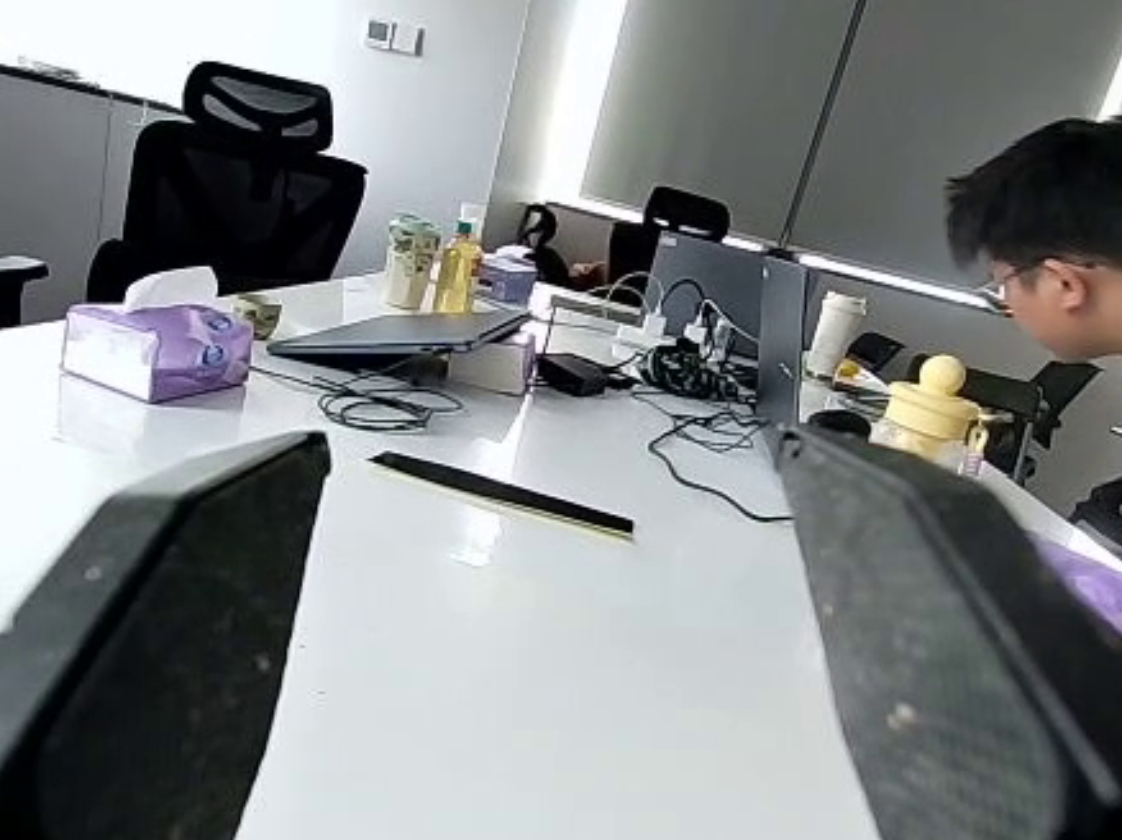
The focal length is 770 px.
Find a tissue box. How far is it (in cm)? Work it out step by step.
Position in the image: (157, 357)
Edge pixels: (157, 306), (157, 403)
Size in the image = 403 - 306 = 97 px
True size ≈ 8.4 cm
Distance from the camera = focal length × true size / size in the image = 770 × 8.4 / 97 = 66.7 cm
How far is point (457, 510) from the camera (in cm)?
57.0
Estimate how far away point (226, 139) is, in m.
1.61
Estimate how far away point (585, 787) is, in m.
0.34
